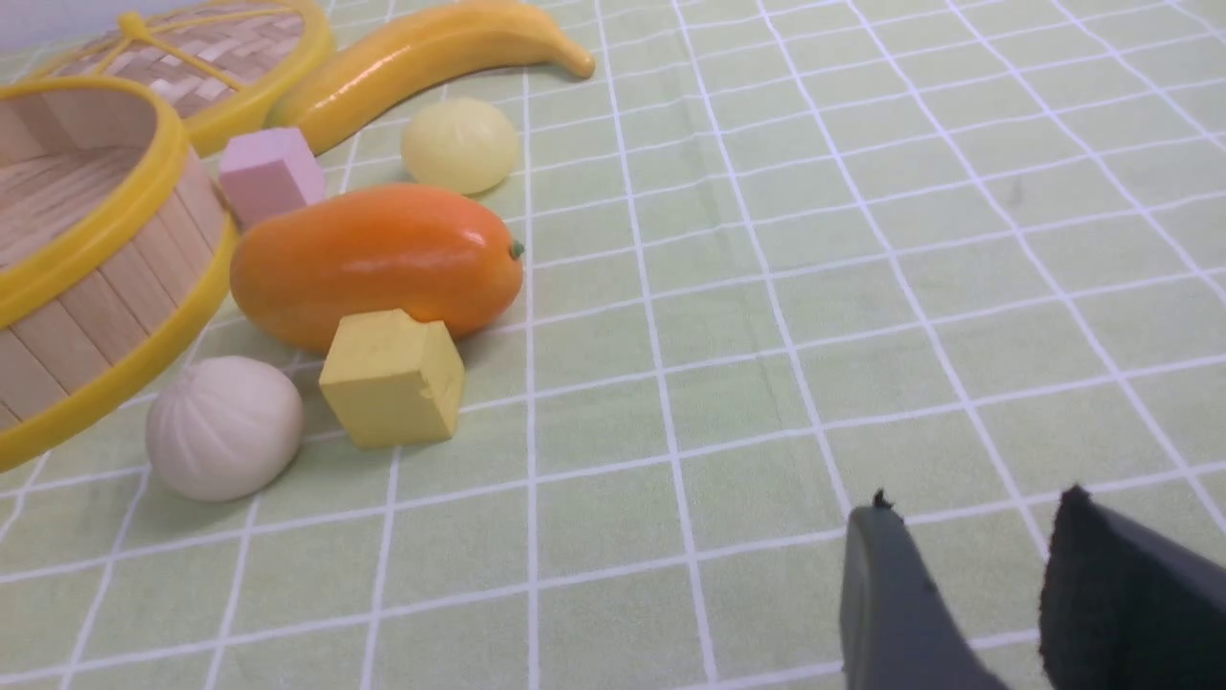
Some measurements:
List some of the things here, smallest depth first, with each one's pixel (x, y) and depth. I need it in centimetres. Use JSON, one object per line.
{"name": "white garlic bulb", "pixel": [226, 427], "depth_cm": 29.7}
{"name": "yellow cube block", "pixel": [389, 378], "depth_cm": 30.0}
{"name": "wooden basket", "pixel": [117, 241], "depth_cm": 34.7}
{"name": "pink block", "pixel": [264, 173], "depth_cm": 41.2}
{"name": "pale yellow ball", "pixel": [464, 146], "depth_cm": 42.4}
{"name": "yellow banana", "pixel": [407, 56], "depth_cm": 50.2}
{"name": "wooden basket", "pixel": [222, 65], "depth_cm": 52.8}
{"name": "woven basket lid", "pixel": [195, 58], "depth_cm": 53.4}

